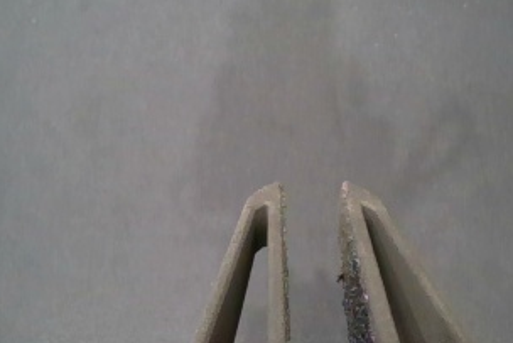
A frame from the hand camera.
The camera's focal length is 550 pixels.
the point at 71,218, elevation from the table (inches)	0.0
